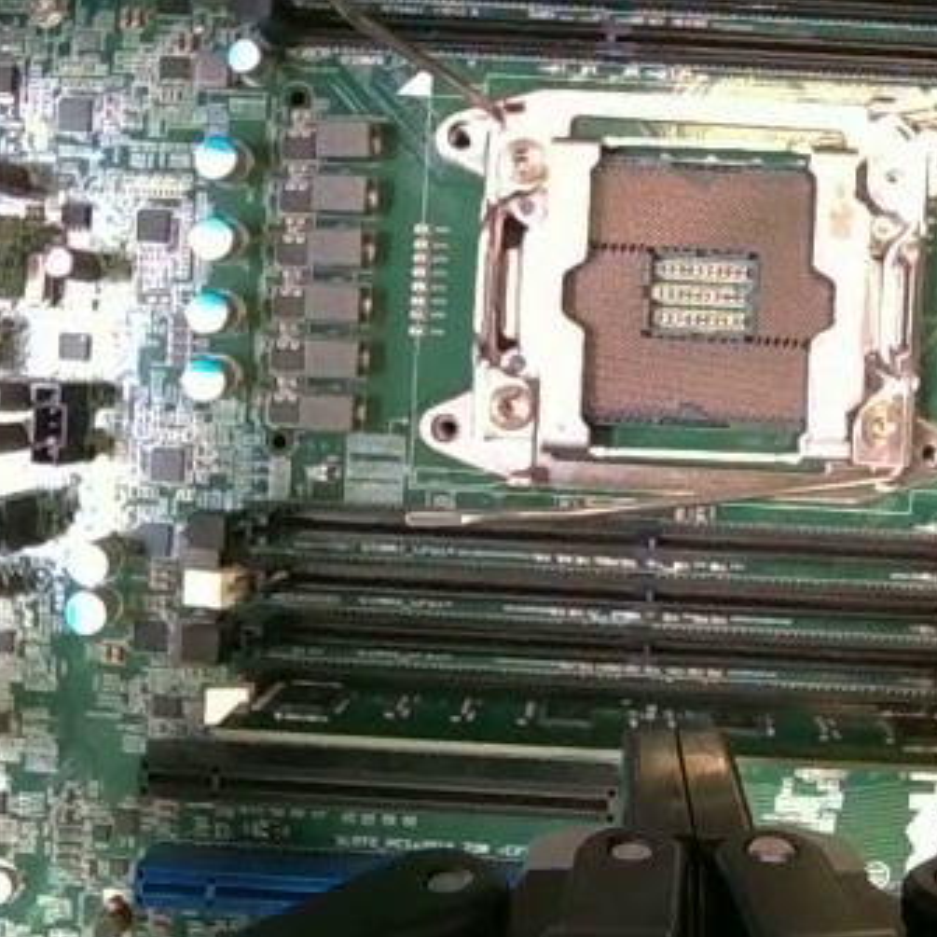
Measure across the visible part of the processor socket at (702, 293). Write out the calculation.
Real size ≈ 8.3 cm
Opposite edges: (475, 286), (914, 301)
Size in pixels = √((914 - 475)² + (301 - 286)²) = 439 px
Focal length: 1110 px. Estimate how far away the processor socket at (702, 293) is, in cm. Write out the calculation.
Depth = focal length × real size / size in pixels = 1110 × 8.3 / 439 = 21.0 cm
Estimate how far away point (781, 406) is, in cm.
21.0
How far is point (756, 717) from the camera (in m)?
0.20
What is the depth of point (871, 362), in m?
0.21
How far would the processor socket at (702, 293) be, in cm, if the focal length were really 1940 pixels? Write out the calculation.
Depth = focal length × real size / size in pixels = 1940 × 8.3 / 439 = 36.7 cm
